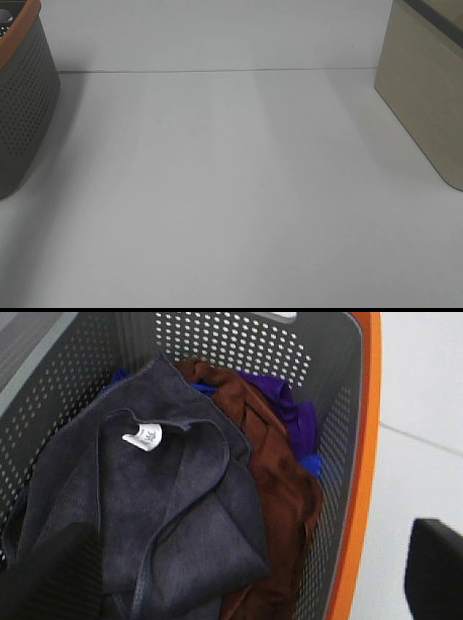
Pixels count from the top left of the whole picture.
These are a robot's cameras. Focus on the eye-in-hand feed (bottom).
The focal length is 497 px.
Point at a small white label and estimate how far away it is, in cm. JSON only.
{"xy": [141, 438], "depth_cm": 43.0}
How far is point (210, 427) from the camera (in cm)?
43.8
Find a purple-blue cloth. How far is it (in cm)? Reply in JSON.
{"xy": [297, 421], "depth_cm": 55.7}
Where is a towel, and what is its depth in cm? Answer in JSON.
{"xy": [158, 517], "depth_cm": 41.7}
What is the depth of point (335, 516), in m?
0.374
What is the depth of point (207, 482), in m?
0.435
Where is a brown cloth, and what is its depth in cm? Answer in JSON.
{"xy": [269, 498], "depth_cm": 44.7}
